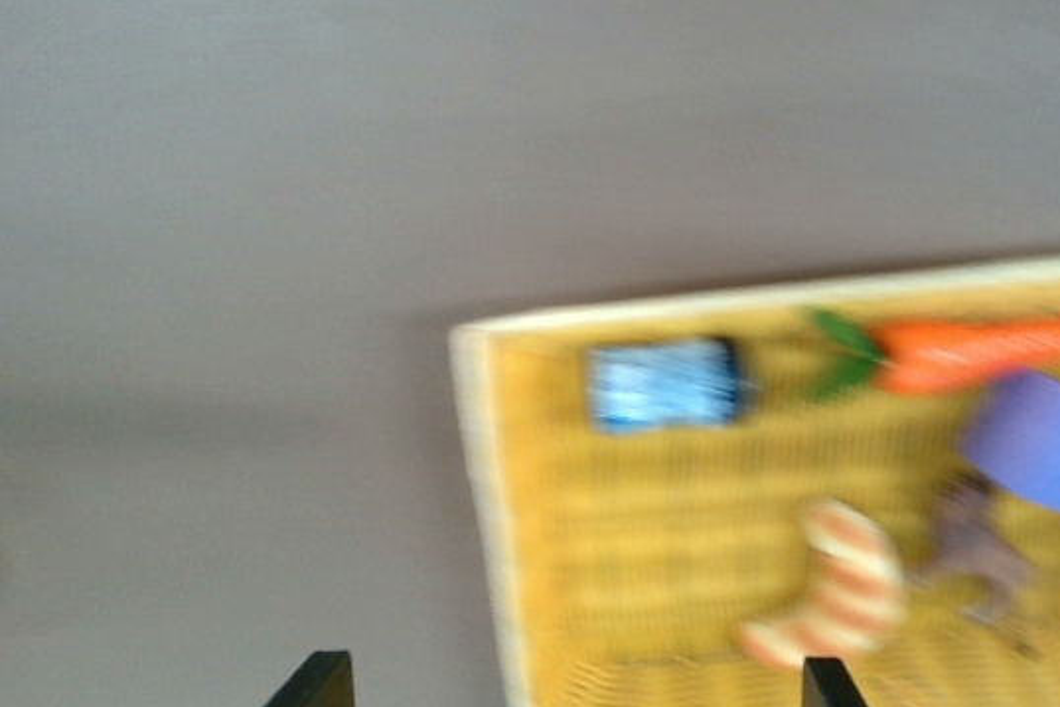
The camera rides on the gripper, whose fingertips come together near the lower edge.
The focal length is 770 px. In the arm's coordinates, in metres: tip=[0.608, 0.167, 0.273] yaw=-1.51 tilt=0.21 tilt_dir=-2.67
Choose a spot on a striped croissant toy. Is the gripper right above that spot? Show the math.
Striped croissant toy: at (853, 605)
Spot straight below the gripper: (569, 361)
Error right in the image ≈ 0.161 m
Error up in the image ≈ -0.150 m
Image right, in the arm's axes = (cos(yaw), sin(yaw)) = (cos(-1.51), sin(-1.51)) = (0.061, -0.998)
Image up, in the arm's axes = (-sin(yaw), cos(yaw)) = (0.998, 0.061)
Move = error right × image right + error up × image up = 0.161 × (0.061, -0.998) + (-0.150) × (0.998, 0.061) = (-0.140, -0.170) m
Goal = tip + move = (0.608, 0.167) + (-0.140, -0.170) = (0.468, -0.003) m
Distance to move = √((-0.140)² + (-0.170)²) = 0.220 m
Lined up (within 0.02 m)? 0.220 ≥ 0.02, so no
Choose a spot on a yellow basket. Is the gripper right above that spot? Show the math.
Yellow basket: at (634, 546)
Spot straight below the gripper: (569, 361)
Error right in the image ≈ 0.034 m
Error up in the image ≈ -0.119 m
Image right, in the arm's axes = (cos(yaw), sin(yaw)) = (cos(-1.51), sin(-1.51)) = (0.061, -0.998)
Image up, in the arm's axes = (-sin(yaw), cos(yaw)) = (0.998, 0.061)
Move = error right × image right + error up × image up = 0.034 × (0.061, -0.998) + (-0.119) × (0.998, 0.061) = (-0.117, -0.041) m
Goal = tip + move = (0.608, 0.167) + (-0.117, -0.041) = (0.491, 0.126) m
Distance to move = √((-0.117)² + (-0.041)²) = 0.124 m
Lined up (within 0.02 m)? 0.124 ≥ 0.02, so no
